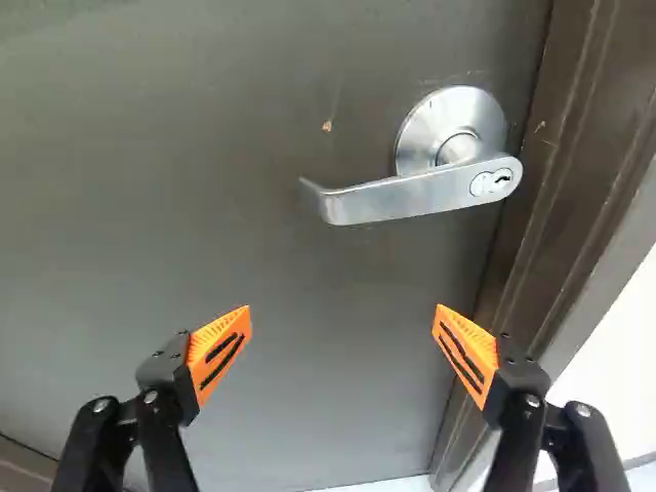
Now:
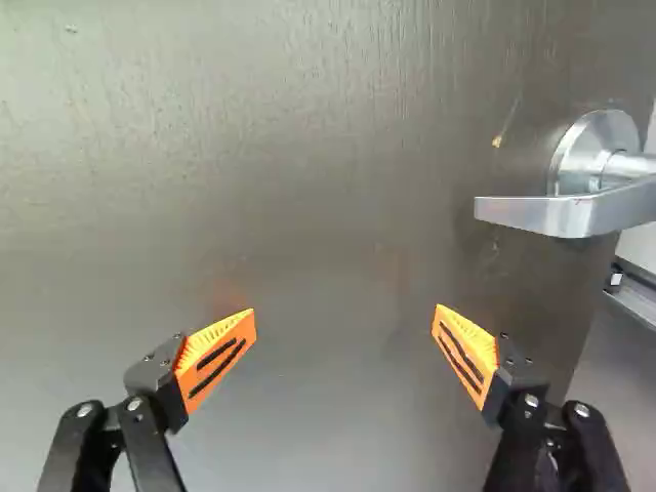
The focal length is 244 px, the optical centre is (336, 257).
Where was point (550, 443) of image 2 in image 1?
on the gripper
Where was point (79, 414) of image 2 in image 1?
on the gripper
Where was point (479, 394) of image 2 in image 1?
on the gripper
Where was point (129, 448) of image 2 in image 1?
on the gripper
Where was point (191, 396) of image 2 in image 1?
on the gripper
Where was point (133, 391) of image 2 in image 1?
on the gripper
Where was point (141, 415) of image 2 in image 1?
on the gripper
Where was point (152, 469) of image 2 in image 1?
on the gripper
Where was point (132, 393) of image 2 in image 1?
on the gripper
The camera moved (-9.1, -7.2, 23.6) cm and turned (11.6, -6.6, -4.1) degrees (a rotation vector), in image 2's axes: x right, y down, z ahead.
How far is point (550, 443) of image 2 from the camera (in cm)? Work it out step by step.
In image 1: it moves with the camera, so can't triangulate
Estimated depth: about 10.2 cm
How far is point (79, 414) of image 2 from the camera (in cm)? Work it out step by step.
In image 1: it moves with the camera, so can't triangulate
Estimated depth: about 9.5 cm
